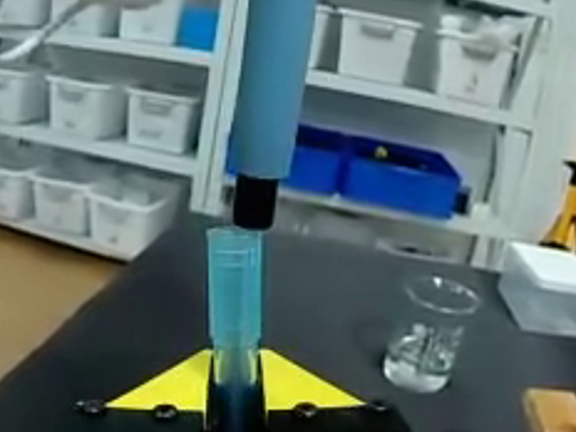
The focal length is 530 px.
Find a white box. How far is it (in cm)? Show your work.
Location: (373, 45)
Edges: (340, 41), (411, 54)
Apparent size = √((411 - 340)² + (54 - 41)²) = 72 px
Actual size ≈ 25.6 cm
Depth = focal length × actual size / apparent size = 530 × 25.6 / 72 = 188.4 cm
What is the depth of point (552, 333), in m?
0.50
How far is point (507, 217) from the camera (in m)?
1.84
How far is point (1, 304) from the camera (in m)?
1.72
